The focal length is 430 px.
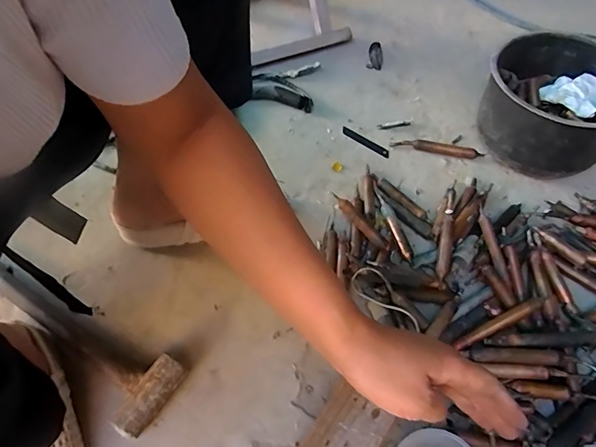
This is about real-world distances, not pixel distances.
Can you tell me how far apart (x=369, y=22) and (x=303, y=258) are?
78.7 cm

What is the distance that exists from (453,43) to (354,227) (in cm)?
53.6

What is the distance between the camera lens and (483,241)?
606 millimetres

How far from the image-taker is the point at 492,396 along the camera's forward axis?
31.8cm

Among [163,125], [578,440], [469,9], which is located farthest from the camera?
[469,9]

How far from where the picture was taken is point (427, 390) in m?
0.292

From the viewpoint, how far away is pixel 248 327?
0.578 m

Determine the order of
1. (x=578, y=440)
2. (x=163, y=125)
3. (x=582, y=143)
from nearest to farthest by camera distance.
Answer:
(x=163, y=125) < (x=578, y=440) < (x=582, y=143)

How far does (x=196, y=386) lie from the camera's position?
54.1cm

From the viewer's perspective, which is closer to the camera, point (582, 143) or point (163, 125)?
point (163, 125)

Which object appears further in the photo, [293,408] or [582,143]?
[582,143]

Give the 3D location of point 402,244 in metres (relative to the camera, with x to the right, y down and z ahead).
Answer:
(0.153, 0.030, 0.619)

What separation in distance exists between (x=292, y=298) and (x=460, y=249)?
0.371 meters

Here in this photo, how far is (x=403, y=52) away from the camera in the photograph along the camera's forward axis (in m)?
0.877

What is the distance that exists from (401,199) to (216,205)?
16.62 inches

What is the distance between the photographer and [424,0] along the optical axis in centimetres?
95.9

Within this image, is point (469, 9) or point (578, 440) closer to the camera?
point (578, 440)

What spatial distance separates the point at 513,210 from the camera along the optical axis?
2.152ft

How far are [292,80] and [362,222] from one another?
349 millimetres

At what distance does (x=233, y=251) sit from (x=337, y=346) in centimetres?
10.6

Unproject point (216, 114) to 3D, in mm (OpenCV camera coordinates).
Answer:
(-63, -85, 335)

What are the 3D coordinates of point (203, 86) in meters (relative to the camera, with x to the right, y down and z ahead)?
(-0.070, -0.102, 0.325)

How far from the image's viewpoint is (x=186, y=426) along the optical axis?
0.520m
